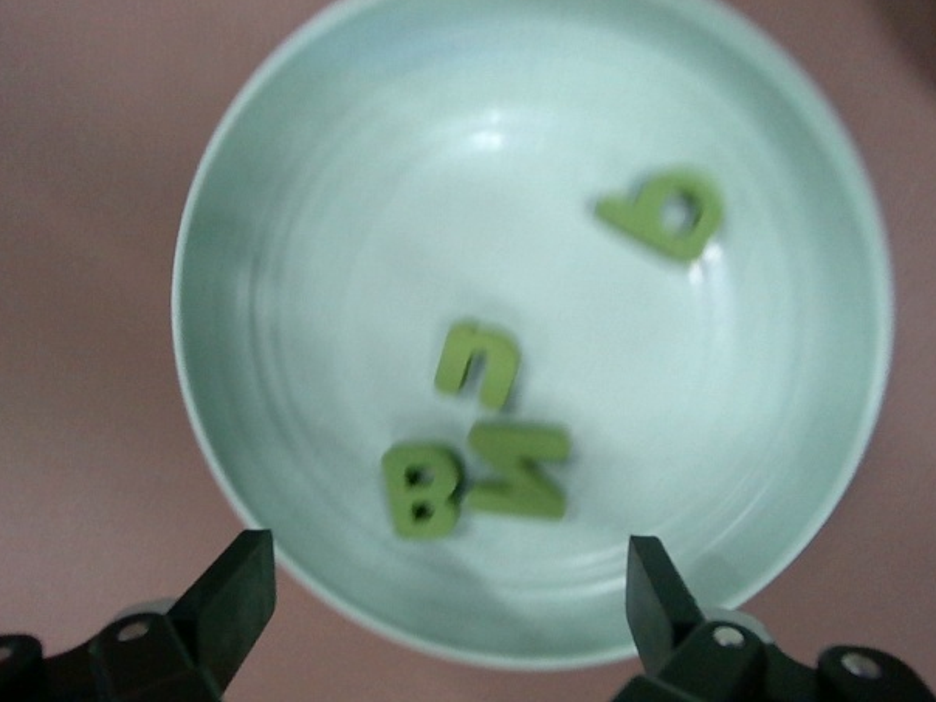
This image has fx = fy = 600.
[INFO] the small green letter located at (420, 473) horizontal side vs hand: Left.
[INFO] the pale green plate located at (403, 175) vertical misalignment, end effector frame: Up: 11 cm.
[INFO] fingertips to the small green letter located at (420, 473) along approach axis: 3 cm.
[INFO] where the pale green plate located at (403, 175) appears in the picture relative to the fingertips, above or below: Above.
